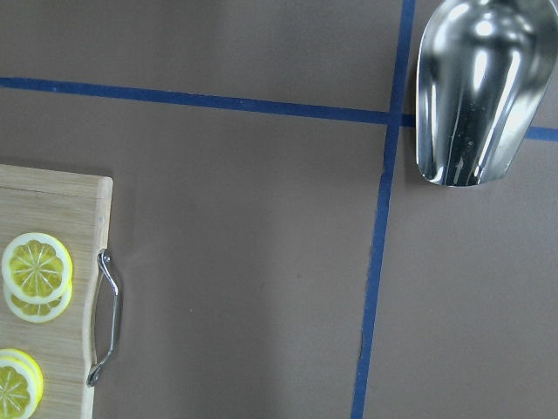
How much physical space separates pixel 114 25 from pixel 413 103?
260 mm

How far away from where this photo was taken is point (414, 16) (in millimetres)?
327

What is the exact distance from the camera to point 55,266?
33.1 centimetres

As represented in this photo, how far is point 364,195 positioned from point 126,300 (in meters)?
0.23

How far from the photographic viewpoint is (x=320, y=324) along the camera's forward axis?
34.5 cm

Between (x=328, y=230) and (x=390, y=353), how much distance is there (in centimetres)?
11.7

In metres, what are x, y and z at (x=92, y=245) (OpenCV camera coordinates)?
(-0.156, 0.031, 0.336)

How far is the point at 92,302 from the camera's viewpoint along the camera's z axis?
345 millimetres

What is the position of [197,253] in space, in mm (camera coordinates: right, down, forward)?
(-71, 39, 348)

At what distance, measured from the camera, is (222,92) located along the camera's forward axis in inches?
13.36

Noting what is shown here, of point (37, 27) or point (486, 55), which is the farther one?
point (37, 27)

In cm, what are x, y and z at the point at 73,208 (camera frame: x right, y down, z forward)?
(-17.2, 0.0, 33.5)

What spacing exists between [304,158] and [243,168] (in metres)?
0.05

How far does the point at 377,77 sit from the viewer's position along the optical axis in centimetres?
33.1

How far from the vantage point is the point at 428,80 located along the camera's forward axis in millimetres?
310

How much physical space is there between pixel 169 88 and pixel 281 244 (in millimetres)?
163

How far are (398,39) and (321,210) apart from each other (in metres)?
0.15

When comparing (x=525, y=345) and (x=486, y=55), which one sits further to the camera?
(x=525, y=345)

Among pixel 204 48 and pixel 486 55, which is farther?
pixel 204 48

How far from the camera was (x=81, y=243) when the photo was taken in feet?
1.10

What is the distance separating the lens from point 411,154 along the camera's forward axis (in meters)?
0.33
